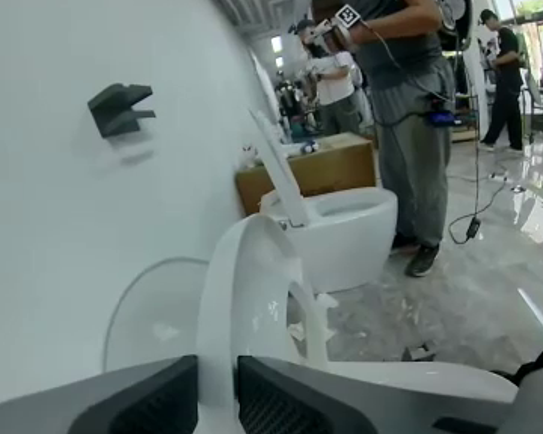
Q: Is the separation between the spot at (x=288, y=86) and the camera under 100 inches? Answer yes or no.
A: No
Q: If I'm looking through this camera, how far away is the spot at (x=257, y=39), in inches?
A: About 161.8 inches from the camera.
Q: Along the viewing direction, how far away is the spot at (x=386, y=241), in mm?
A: Maybe 1127 millimeters.
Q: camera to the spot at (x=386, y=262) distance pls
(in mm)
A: Estimated at 1297 millimeters.
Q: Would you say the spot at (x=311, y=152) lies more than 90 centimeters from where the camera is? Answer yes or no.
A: Yes
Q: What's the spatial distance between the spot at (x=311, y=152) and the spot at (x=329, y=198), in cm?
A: It comes to 28.4 centimeters.
